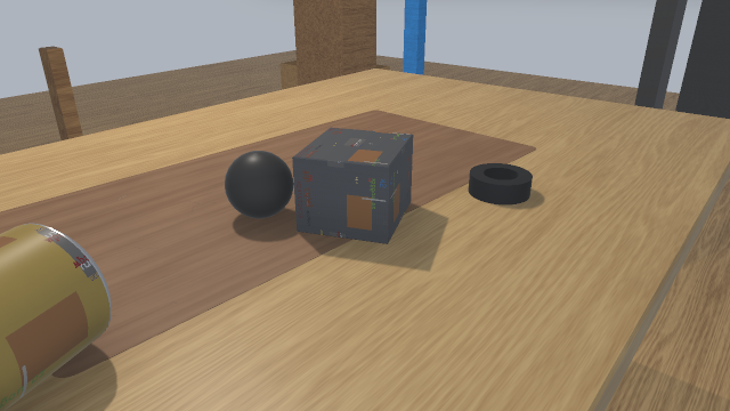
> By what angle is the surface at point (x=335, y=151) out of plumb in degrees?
90
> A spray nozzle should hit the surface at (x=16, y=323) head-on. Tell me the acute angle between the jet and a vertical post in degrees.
66
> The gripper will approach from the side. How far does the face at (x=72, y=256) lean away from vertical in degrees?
45
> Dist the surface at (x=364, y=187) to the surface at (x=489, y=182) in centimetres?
13.8
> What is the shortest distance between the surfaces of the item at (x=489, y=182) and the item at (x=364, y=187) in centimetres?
6.0
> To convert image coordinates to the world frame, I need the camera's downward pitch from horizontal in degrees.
25
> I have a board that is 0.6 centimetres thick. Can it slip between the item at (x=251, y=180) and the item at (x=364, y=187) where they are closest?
Yep
